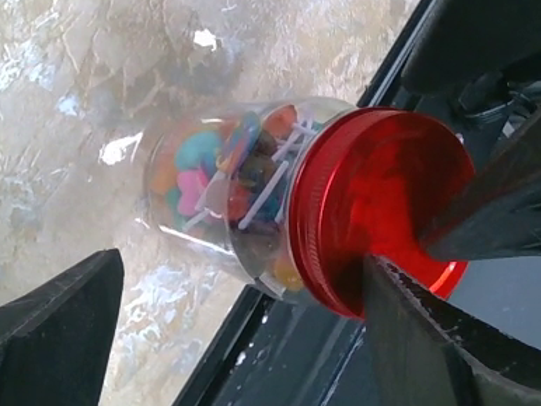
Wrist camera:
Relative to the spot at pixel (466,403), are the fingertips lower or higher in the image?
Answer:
Higher
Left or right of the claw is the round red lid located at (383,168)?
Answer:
Right
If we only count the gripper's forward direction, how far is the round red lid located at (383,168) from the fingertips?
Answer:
2.1 cm
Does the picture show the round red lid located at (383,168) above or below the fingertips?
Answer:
Above
